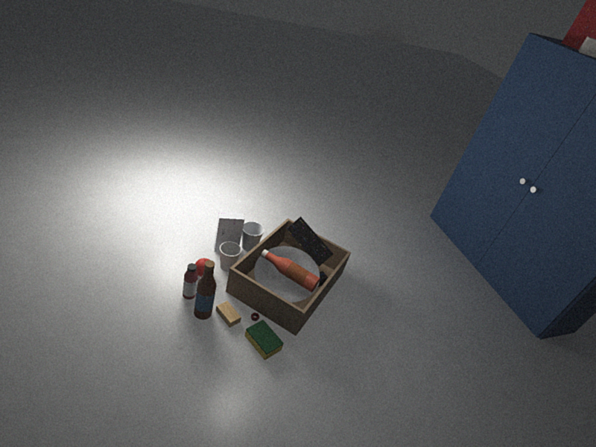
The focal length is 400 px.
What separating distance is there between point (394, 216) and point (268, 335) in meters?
1.094

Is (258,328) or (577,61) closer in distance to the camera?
(258,328)

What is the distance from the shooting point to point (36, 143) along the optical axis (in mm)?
1883

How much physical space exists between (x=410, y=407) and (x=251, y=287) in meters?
0.631

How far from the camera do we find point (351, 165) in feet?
8.073

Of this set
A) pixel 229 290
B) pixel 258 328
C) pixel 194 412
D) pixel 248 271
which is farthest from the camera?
pixel 248 271

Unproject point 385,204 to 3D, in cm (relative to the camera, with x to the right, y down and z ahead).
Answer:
(47.7, -10.4, 219.3)

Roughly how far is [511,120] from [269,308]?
4.248 feet

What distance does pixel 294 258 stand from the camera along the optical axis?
61.10 inches

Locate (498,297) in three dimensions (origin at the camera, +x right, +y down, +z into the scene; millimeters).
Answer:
(893, 330, 1788)

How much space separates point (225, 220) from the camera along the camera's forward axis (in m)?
1.506

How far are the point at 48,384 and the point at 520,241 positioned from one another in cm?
175.0

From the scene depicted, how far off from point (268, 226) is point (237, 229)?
28.0 cm

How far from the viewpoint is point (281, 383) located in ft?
3.995

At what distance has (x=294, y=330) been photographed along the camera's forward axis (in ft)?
4.448

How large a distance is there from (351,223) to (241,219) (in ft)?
2.171

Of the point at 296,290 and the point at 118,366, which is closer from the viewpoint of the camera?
the point at 118,366

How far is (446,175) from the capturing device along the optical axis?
2.676 m

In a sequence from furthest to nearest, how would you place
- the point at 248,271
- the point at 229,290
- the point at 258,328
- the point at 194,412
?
the point at 248,271 > the point at 229,290 > the point at 258,328 > the point at 194,412

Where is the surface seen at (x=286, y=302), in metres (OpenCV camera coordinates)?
(-0.038, 0.259, 1.314)

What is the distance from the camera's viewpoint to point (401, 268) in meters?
1.787

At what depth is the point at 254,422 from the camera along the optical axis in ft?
3.633

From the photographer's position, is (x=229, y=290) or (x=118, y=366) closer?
(x=118, y=366)
